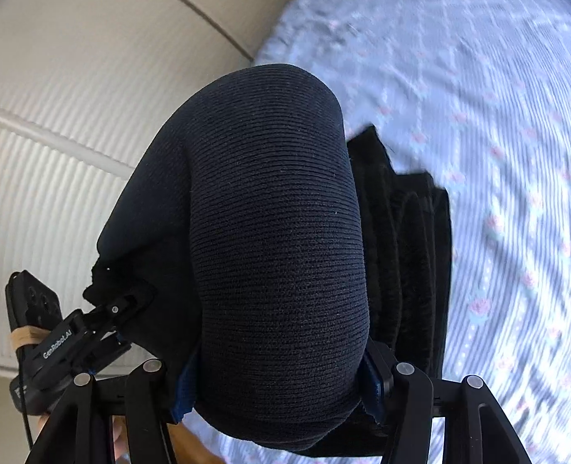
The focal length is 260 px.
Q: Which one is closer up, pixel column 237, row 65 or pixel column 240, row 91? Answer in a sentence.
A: Between pixel column 240, row 91 and pixel column 237, row 65, the nearer to the camera turns out to be pixel column 240, row 91.
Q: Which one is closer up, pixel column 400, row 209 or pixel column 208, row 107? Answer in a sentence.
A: Between pixel column 208, row 107 and pixel column 400, row 209, the nearer to the camera turns out to be pixel column 208, row 107.
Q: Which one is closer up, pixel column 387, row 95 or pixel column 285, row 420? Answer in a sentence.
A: Between pixel column 285, row 420 and pixel column 387, row 95, the nearer to the camera turns out to be pixel column 285, row 420.
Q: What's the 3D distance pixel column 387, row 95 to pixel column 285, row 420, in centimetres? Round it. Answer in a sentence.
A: The actual distance between pixel column 387, row 95 and pixel column 285, row 420 is close to 36 centimeters.
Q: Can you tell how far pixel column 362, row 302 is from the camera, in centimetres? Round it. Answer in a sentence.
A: Looking through the camera, pixel column 362, row 302 is about 9 centimeters away.
